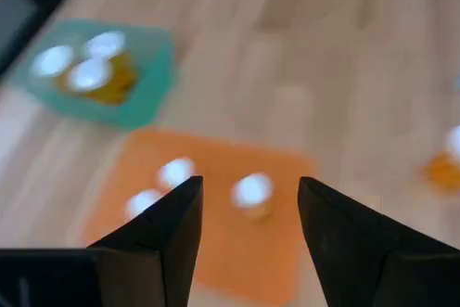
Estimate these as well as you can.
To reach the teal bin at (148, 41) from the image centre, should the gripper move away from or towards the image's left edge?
towards
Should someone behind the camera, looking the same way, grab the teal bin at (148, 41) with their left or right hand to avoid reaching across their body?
left
